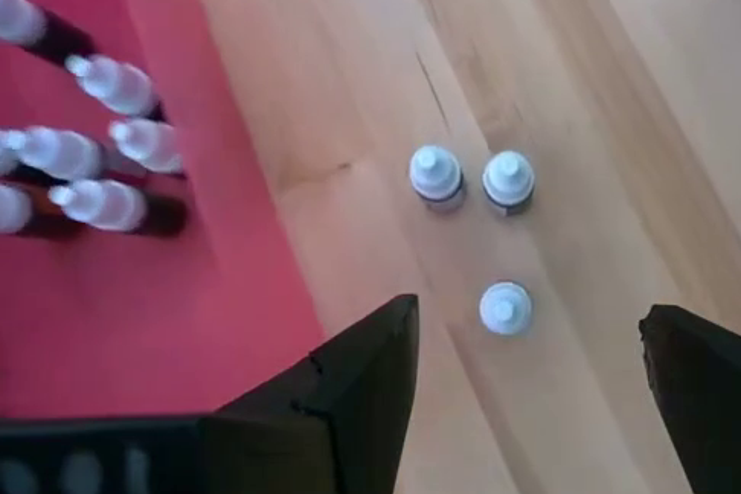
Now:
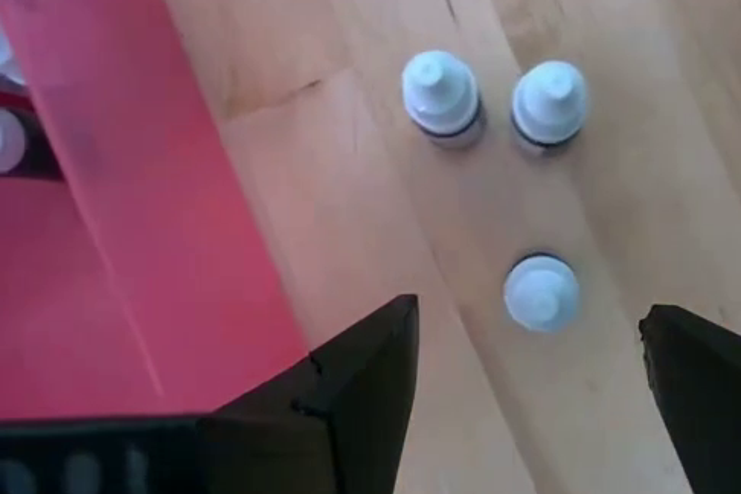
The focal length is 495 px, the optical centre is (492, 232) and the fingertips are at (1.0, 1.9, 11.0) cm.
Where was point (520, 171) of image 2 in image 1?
[491, 225]
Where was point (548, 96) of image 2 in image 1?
[504, 174]
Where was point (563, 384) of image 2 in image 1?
[529, 384]
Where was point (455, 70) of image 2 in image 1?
[444, 158]
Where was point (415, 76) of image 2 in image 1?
[418, 163]
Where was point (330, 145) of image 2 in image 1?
[354, 209]
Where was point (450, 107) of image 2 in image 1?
[441, 182]
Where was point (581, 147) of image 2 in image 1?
[535, 207]
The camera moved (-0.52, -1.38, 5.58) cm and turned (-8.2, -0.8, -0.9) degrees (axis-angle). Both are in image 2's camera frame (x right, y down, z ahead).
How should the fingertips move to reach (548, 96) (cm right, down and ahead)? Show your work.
In image 1: (504, 174)
Lens distortion: small
With the camera's turn undone = (504, 174) rotated by (8.2, 0.8, 0.9) degrees = (513, 101)
Shift in x = 513 - 548 = -35 px
Pixels from centre = 513 - 492 = 21 px
Depth = (focal length * move right - pixels from centre * move ahead) / shift = (495 * (-0.52) - 21 * 5.58) / (-35) = (-257.4 - 117.18) / (-35) = -374.58 / (-35) = 10.7 cm
Right of the camera = (x - centre x) * depth / focal length = (548 - 492) * 10.7 / 495 = 1.2 cm
Down from the camera = (y - centre y) * depth / focal length = (96 - 232) * 10.7 / 495 = -2.9 cm
Offset = (right, down, depth) - fingertips = (1.2, -2.9, 10.7) - (1.0, 1.9, 11.0) = (0.2, -4.8, -0.3) cm
Would closing now pinch that exact spot? no
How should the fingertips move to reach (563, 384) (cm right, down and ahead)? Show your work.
In image 1: (529, 384)
Lens distortion: small
With the camera's turn undone = (529, 384) rotated by (8.2, 0.8, 0.9) degrees = (533, 310)
Shift in y = 310 - 384 = -74 px
Pixels from centre = 310 - 232 = 78 px
Depth = (focal length * move down - pixels from centre * move ahead) / shift = (495 * (-1.38) - 78 * 5.58) / (-74) = (-683.1 - 435.24) / (-74) = -1118.34 / (-74) = 15.1 cm
Right of the camera = (x - centre x) * depth / focal length = (563 - 492) * 15.1 / 495 = 2.2 cm
Down from the camera = (y - centre y) * depth / focal length = (384 - 232) * 15.1 / 495 = 4.6 cm
Offset = (right, down, depth) - fingertips = (2.2, 4.6, 15.1) - (1.0, 1.9, 11.0) = (1.2, 2.7, 4.1) cm
Would closing now pinch that exact spot? no
